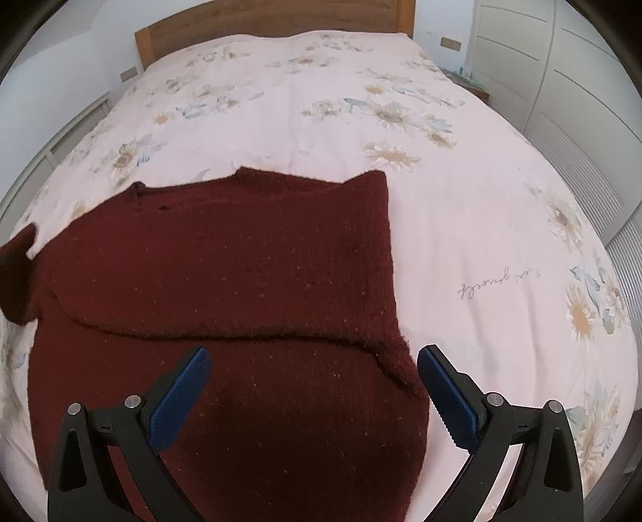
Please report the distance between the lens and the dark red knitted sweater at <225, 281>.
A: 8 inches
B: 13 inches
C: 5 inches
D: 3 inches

A

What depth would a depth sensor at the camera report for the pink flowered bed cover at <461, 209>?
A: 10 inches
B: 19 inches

A

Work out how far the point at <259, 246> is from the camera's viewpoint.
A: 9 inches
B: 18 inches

A

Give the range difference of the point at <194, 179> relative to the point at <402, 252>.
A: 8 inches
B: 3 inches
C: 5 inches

B

